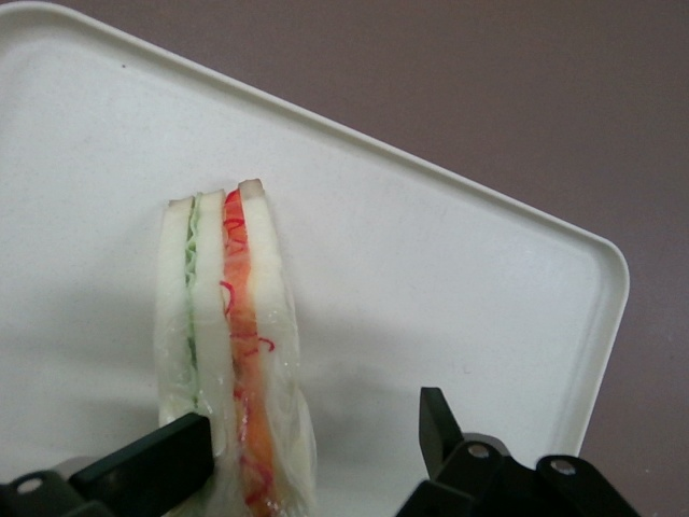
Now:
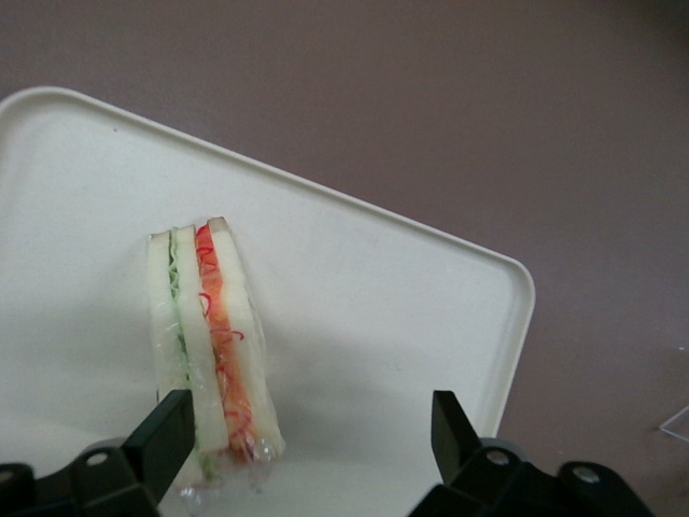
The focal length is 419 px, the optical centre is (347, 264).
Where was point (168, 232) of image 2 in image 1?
[191, 198]
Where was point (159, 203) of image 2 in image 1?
[180, 161]
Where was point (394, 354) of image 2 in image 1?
[461, 354]
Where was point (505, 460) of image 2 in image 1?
on the gripper
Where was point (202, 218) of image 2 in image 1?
[233, 181]
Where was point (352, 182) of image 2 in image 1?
[416, 141]
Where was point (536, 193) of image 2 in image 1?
[633, 159]
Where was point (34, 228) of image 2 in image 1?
[23, 191]
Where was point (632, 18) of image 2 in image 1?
out of view
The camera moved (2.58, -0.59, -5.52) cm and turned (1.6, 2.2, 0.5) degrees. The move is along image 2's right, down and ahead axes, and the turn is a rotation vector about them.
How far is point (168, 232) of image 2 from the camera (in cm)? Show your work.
Match in image 1: (191, 198)
Lens distortion: small
Corrected for the turn = (191, 198) rotated by (-1.6, -2.2, -0.5) degrees = (173, 210)
Shift in y = 210 − 232 = -22 px
Pixels from centre = 210 − 264 = -54 px
Depth = (focal length × move down − pixels from centre × move ahead) ÷ shift = (419 × (-0.59) − (-54) × (-5.52)) ÷ (-22) = (-247.21 − 298.08) ÷ (-22) = -545.29 ÷ (-22) = 24.8 cm
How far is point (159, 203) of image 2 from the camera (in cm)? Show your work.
Match in image 1: (180, 161)
Lens distortion: small
Corrected for the turn = (180, 161) rotated by (-1.6, -2.2, -0.5) degrees = (161, 173)
Shift in y = 173 − 203 = -30 px
Pixels from centre = 173 − 264 = -91 px
Depth = (focal length × move down − pixels from centre × move ahead) ÷ shift = (419 × (-0.59) − (-91) × (-5.52)) ÷ (-30) = (-247.21 − 502.32) ÷ (-30) = -749.53 ÷ (-30) = 25.0 cm
